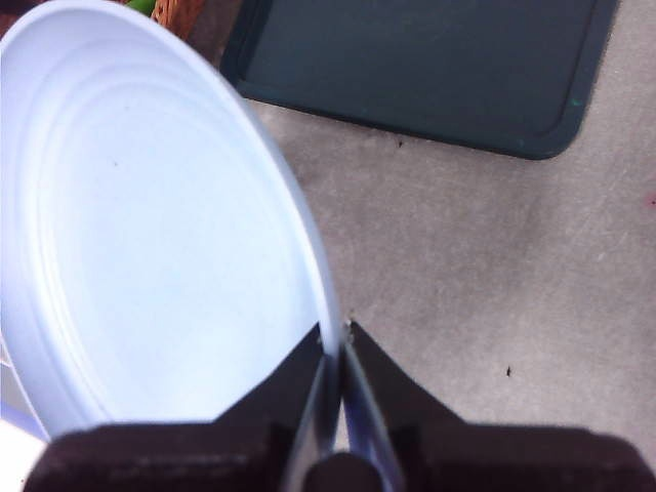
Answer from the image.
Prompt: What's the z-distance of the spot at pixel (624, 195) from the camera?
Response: 285 millimeters

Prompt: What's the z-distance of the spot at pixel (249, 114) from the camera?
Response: 112 millimeters

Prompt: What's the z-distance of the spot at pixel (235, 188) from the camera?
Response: 148 millimeters

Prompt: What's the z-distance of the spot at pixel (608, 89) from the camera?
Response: 299 millimeters

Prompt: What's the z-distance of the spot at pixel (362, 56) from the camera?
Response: 346 millimeters

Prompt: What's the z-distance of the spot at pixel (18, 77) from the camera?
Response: 168 millimeters

